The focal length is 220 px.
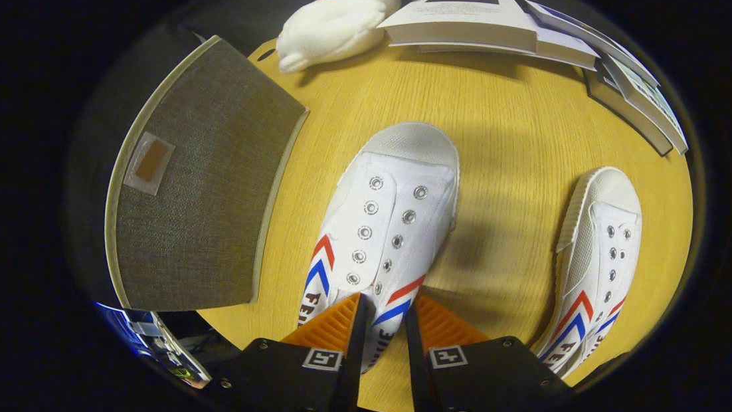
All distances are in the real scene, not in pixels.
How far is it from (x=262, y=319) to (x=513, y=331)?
0.855 feet

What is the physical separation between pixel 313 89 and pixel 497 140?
248mm

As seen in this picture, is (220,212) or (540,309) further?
(220,212)

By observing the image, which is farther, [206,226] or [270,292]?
[270,292]

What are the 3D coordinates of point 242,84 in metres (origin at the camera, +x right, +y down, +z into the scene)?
(-0.116, -0.126, 0.144)

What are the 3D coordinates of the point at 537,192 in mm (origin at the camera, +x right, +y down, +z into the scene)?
(139, -13, 138)

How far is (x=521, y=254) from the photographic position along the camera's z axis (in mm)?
134

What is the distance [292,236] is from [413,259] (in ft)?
0.462

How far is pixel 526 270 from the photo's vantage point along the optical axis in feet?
0.423

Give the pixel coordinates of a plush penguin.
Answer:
(339,20)

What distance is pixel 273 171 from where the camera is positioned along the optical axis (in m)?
0.223

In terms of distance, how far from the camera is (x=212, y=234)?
0.514 feet

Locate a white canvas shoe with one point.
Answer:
[382, 226]

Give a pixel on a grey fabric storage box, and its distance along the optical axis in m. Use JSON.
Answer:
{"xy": [206, 186], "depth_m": 0.146}

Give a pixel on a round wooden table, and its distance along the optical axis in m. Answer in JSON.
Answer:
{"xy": [505, 126], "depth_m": 0.159}

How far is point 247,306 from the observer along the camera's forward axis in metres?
0.216

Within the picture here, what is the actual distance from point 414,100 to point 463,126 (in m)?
0.063

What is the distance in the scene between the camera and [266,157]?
0.207m

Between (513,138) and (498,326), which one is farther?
(513,138)

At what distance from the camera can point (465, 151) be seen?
0.553ft

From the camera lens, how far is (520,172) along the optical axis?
0.147m
